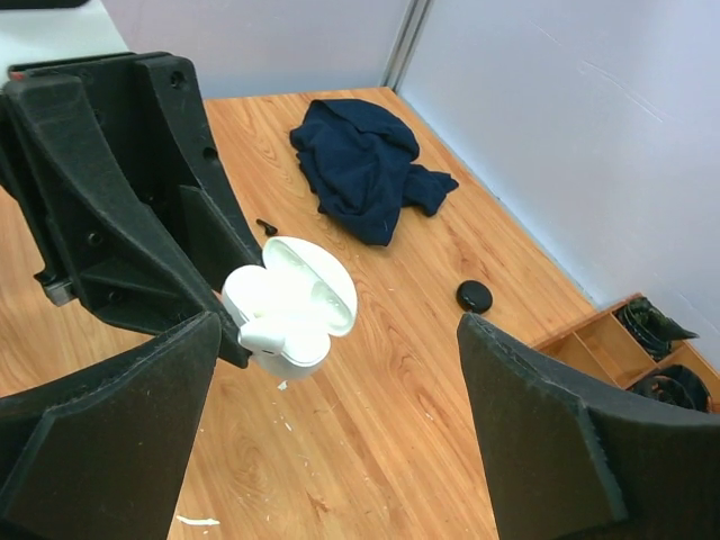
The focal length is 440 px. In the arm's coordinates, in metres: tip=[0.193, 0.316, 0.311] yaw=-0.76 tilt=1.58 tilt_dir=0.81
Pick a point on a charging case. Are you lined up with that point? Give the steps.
Charging case: pixel (304, 287)
Spot straight below the gripper: (325, 349)
Gap right in the image ≈ -0.011 m
Gap up in the image ≈ 0.021 m
Image right, in the arm's axes = (cos(yaw), sin(yaw)) = (cos(-0.76), sin(-0.76)) = (0.725, -0.689)
Image up, in the arm's axes = (-sin(yaw), cos(yaw)) = (0.689, 0.725)
Move = gap right · image right + gap up · image up = -0.011 · (0.725, -0.689) + 0.021 · (0.689, 0.725) = (0.006, 0.023) m
New position = tip + move = (0.193, 0.316) + (0.006, 0.023) = (0.199, 0.339) m
Length of the move = √(0.006² + 0.023²) = 0.024 m
Lined up (within 0.02 m)? 0.024 ≥ 0.02, so no
